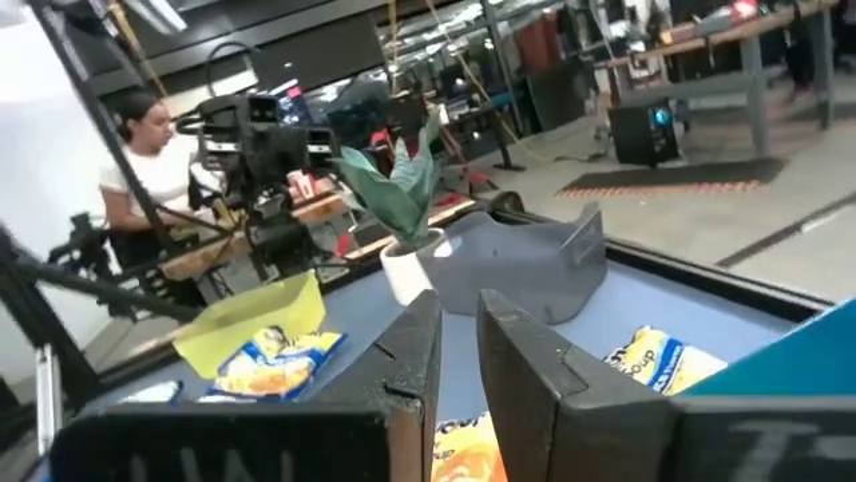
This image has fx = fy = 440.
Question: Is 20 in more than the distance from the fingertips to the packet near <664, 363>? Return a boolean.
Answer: True

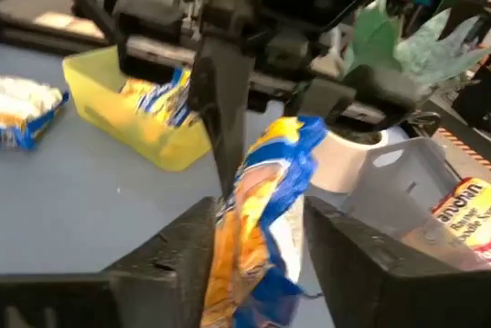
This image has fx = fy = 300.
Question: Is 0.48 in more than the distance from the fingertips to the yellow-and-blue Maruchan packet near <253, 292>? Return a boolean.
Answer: False

